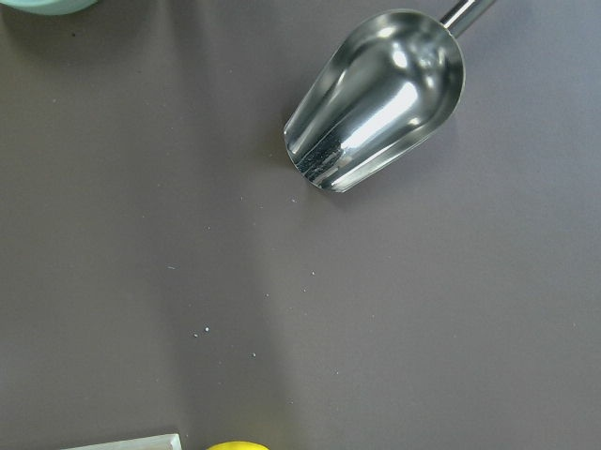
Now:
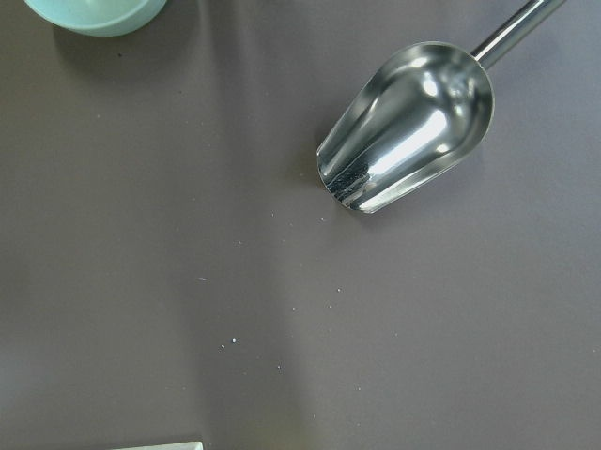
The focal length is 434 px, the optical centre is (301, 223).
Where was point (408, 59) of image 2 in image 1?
[375, 29]
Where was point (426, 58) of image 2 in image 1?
[394, 27]
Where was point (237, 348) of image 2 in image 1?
[210, 337]
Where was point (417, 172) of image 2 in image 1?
[390, 147]
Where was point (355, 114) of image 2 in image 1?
[322, 89]
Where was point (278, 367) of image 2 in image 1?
[253, 354]
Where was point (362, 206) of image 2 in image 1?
[333, 185]
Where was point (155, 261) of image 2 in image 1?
[121, 250]
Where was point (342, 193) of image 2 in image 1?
[312, 173]
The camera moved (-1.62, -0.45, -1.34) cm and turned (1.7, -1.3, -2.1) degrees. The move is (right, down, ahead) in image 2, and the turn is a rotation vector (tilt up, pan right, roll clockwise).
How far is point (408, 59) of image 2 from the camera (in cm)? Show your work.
Same point in image 1: (375, 29)
Lens distortion: small
Corrected for the turn = (375, 29) rotated by (-1.7, 1.3, 2.1) degrees = (391, 46)
Shift in x = 391 - 408 = -17 px
Pixels from centre = 391 - 301 = 90 px
Depth = (focal length * move right - pixels from centre * move ahead) / shift = (434 * (-1.62) - 90 * (-1.34)) / (-17) = (-703.08 - (-120.6)) / (-17) = -582.48 / (-17) = 34.3 cm
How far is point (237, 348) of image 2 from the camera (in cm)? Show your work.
Same point in image 1: (210, 337)
Lens distortion: small
Corrected for the turn = (210, 337) rotated by (-1.7, 1.3, 2.1) degrees = (215, 347)
Shift in x = 215 - 237 = -22 px
Pixels from centre = 215 - 301 = -86 px
Depth = (focal length * move right - pixels from centre * move ahead) / shift = (434 * (-1.62) - (-86) * (-1.34)) / (-22) = (-703.08 - 115.24) / (-22) = -818.32 / (-22) = 37.2 cm
